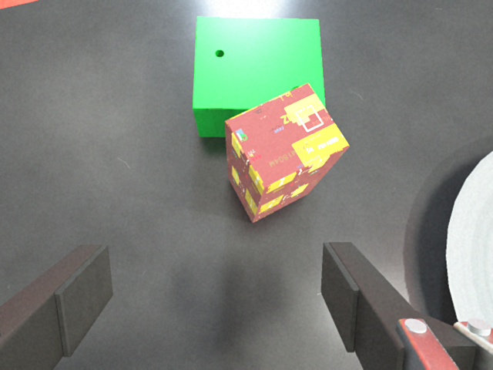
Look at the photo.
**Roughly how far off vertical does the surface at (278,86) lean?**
90°

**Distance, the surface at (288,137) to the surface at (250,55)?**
11 centimeters

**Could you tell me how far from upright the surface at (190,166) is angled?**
90°

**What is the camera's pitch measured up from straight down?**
16°

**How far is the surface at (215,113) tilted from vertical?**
0°

